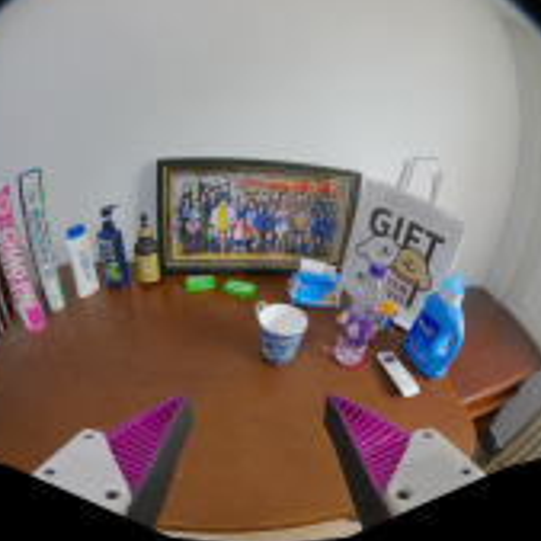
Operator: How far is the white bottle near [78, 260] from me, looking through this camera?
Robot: 0.613 m
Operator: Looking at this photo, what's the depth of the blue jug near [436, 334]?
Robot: 0.532 m
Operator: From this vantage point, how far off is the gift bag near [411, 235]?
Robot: 0.631 m
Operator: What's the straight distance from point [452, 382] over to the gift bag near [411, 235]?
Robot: 0.436 m
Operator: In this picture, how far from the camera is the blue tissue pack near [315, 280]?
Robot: 0.742 m
